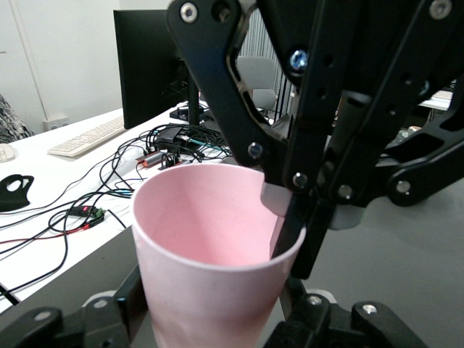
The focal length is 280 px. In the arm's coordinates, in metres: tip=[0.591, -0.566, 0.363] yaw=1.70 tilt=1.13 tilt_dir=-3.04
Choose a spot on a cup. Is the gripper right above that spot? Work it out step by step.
Cup: at (204, 225)
Going straight down, the gripper lands: below the image
Error right in the image ≈ -0.008 m
Error up in the image ≈ 0.008 m
Image right, in the arm's axes = (cos(yaw), sin(yaw)) = (cos(1.70), sin(1.70)) = (-0.129, 0.992)
Image up, in the arm's axes = (-sin(yaw), cos(yaw)) = (-0.992, -0.129)
Move = error right * image right + error up * image up = -0.008 * (-0.129, 0.992) + 0.008 * (-0.992, -0.129) = (-0.007, -0.009) m
Target = tip + move = (0.591, -0.566) + (-0.007, -0.009) = (0.584, -0.575) m
Length of the move = sqrt((-0.007)^2 + (-0.009)^2) = 0.011 m
Lined up (within 0.02 m)? 0.011 < 0.02, so yes
